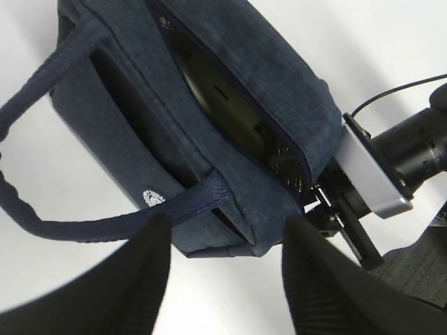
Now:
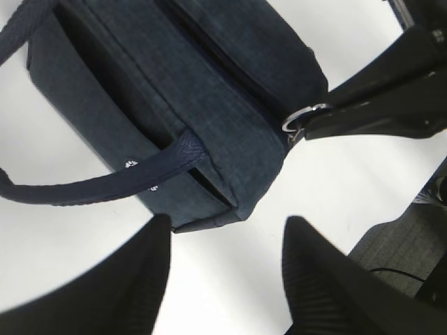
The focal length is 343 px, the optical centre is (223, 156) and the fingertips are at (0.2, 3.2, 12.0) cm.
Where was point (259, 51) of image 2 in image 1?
[274, 84]
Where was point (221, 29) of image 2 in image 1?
[239, 62]
